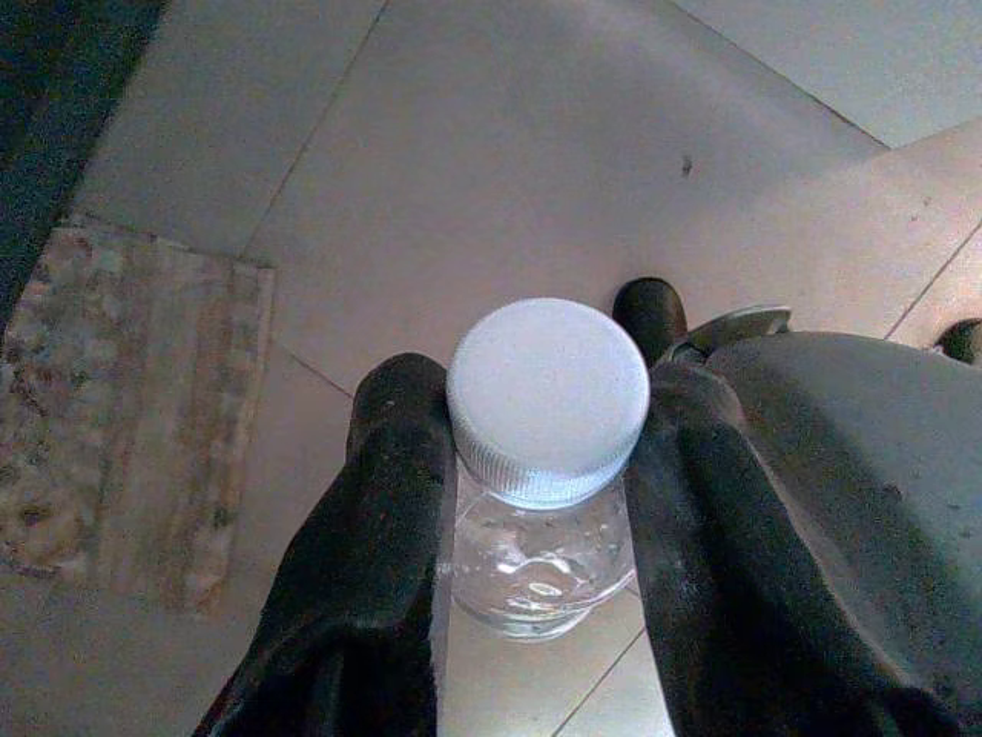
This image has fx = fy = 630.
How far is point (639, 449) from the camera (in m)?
0.087
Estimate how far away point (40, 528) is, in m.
0.753
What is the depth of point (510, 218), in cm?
63.9
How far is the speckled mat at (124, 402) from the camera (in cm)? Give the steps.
Physical span ~ 43.6 cm
Edge pixels: (91, 588), (155, 237)
Apparent span = sqrt((155 - 91)**2 + (588 - 237)**2) = 357 px
Distance from the camera = focal length * physical span / apparent span = 630 * 43.6 / 357 = 76.9 cm
